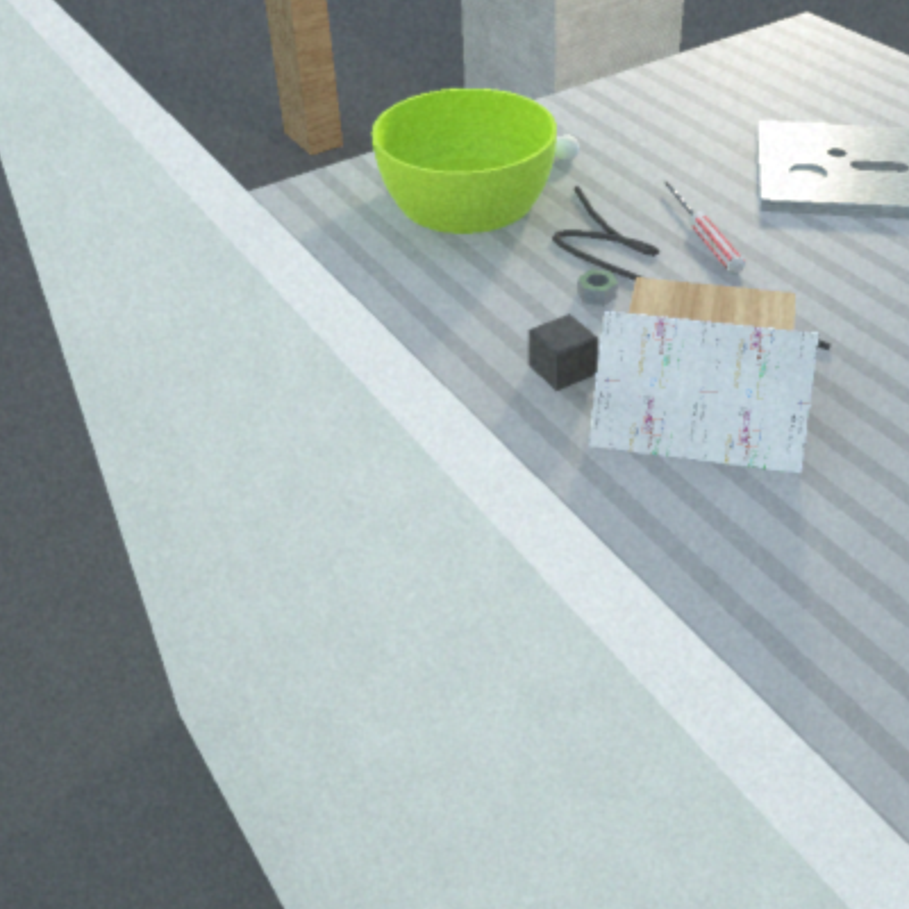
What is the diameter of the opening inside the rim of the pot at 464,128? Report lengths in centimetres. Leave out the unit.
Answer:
14
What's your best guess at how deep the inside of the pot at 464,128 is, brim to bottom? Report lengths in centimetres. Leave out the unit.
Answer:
6
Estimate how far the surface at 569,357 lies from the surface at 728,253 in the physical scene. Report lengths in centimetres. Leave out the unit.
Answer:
19
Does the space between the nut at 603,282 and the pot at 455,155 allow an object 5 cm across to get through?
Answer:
Yep
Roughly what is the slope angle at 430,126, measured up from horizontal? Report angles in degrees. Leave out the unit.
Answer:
78
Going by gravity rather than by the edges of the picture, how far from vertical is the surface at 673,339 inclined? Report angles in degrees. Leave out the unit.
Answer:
39
